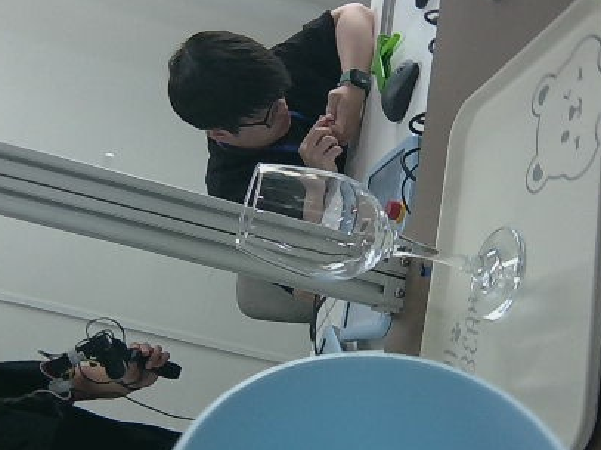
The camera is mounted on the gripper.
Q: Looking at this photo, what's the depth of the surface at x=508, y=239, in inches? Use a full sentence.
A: The z-distance from the camera to the surface at x=508, y=239 is 19.9 in.
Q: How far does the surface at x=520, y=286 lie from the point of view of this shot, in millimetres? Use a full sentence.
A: From the lens, the surface at x=520, y=286 is about 480 mm away.
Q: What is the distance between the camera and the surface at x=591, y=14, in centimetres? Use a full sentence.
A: The range from the camera to the surface at x=591, y=14 is 47.6 cm.
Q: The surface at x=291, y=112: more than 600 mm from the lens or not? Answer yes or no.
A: Yes
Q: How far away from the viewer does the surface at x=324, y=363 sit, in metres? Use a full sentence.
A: From the lens, the surface at x=324, y=363 is about 0.178 m away.
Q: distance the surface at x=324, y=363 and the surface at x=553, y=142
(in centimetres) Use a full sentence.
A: From the surface at x=324, y=363 to the surface at x=553, y=142 it is 36.8 cm.
